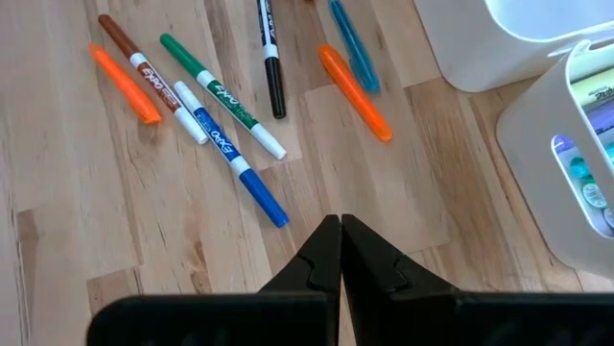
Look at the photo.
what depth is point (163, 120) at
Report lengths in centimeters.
24.1 cm
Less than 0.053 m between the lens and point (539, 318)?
yes
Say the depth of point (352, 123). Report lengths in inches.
9.2 in
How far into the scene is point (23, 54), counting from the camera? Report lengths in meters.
0.255 m
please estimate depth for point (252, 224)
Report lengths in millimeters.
225 mm
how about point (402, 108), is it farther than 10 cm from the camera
yes
